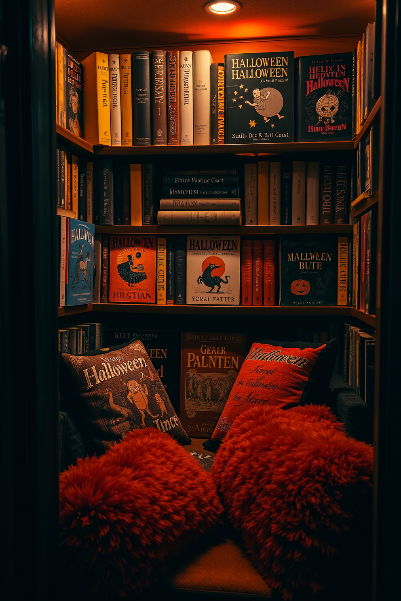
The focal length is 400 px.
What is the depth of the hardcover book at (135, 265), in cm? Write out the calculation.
Edges: (132, 235), (132, 302)
Real size ≈ 30.0 cm
Size in the image = 302 - 235 = 67 px
Distance from the camera = focal length · real size / size in the image = 400 · 30.0 / 67 = 179.1 cm
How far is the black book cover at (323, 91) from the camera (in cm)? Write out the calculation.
Edges: (323, 54), (324, 140)
Real size ≈ 34.5 cm
Size in the image = √((324 - 323)² + (140 - 54)²) = 86 px
Distance from the camera = focal length · real size / size in the image = 400 · 34.5 / 86 = 160.5 cm
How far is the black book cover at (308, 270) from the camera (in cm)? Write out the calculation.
Edges: (309, 234), (309, 306)
Real size ≈ 30.5 cm
Size in the image = 306 - 234 = 72 px
Distance from the camera = focal length · real size / size in the image = 400 · 30.5 / 72 = 169.4 cm
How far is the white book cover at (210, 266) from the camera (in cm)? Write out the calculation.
Edges: (213, 235), (213, 304)
Real size ≈ 30.2 cm
Size in the image = 304 - 235 = 69 px
Distance from the camera = focal length · real size / size in the image = 400 · 30.2 / 69 = 175.1 cm
